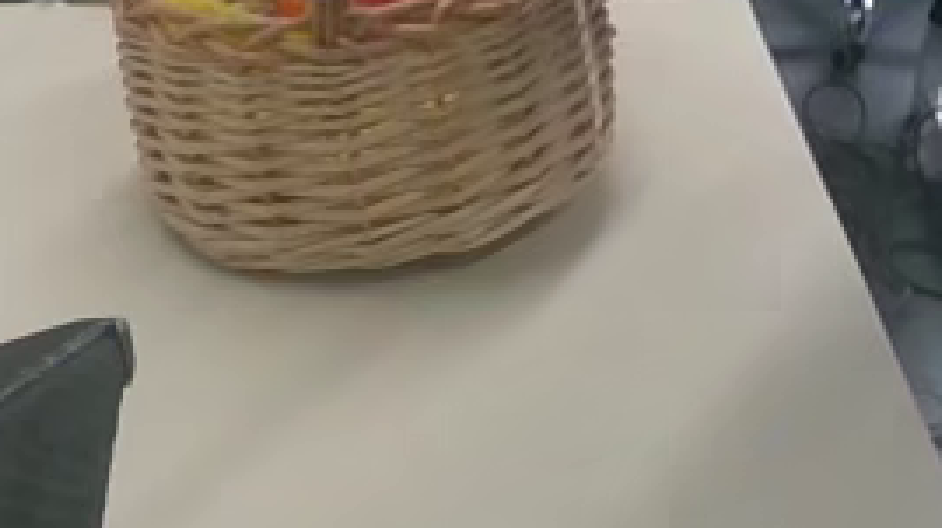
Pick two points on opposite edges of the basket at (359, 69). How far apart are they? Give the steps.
True size ≈ 19.1 cm
Opposite edges: (128, 105), (613, 31)
Apparent size = √((613 - 128)² + (105 - 31)²) = 491 px
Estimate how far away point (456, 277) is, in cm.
51.1
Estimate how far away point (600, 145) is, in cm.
56.1
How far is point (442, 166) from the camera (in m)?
0.50
